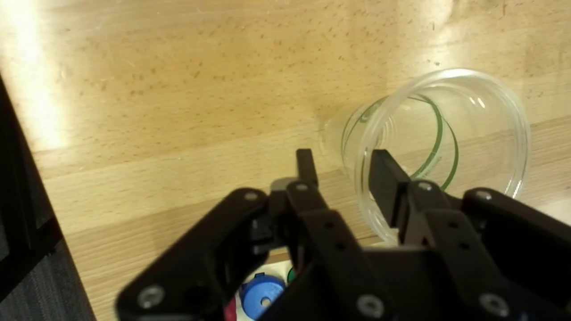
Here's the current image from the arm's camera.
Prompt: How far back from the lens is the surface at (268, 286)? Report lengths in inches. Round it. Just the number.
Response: 10

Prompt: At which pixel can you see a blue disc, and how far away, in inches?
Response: (262, 295), 10 inches

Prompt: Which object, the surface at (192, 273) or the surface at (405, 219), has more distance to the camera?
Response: surface at (405, 219)

